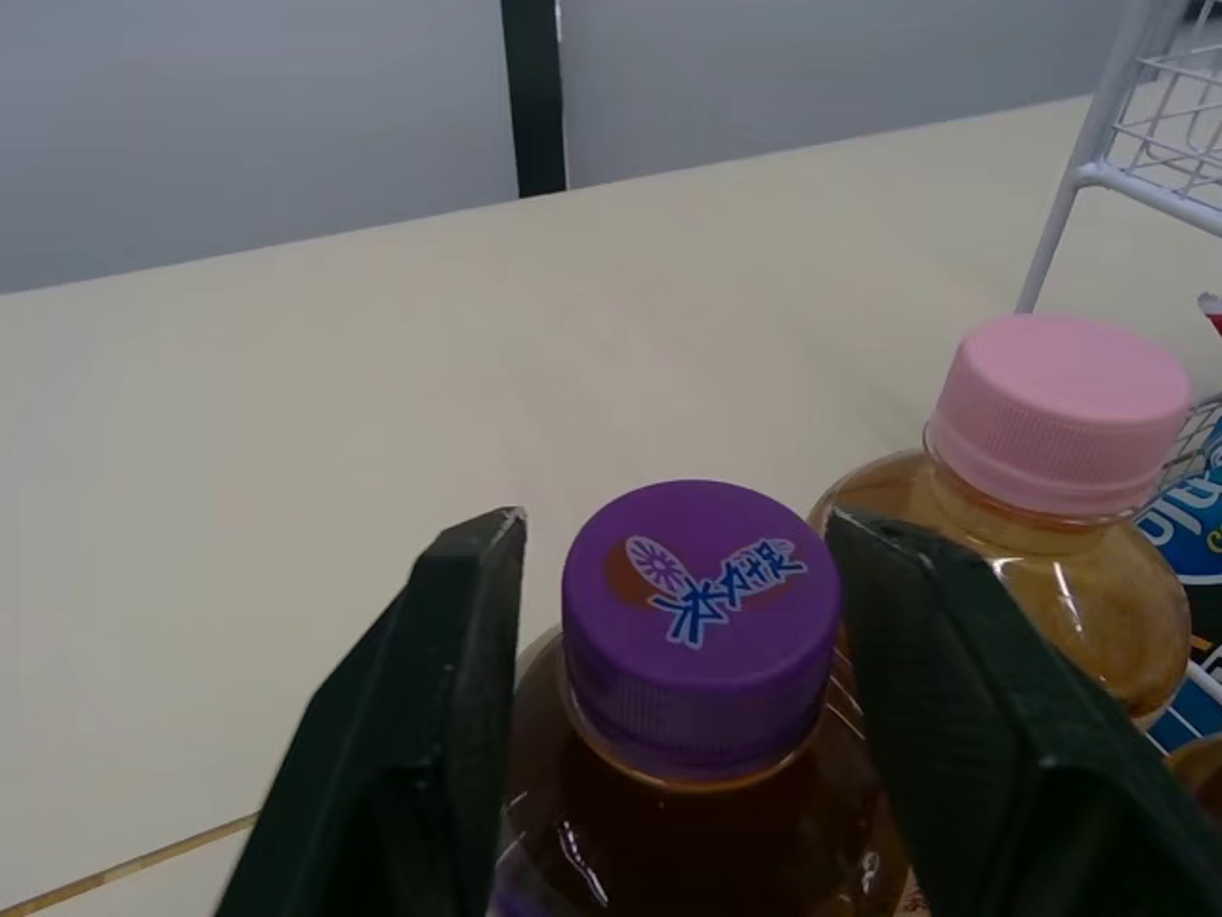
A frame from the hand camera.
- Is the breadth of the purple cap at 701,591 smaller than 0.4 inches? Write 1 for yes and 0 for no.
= 0
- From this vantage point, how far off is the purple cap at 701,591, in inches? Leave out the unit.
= 2.9
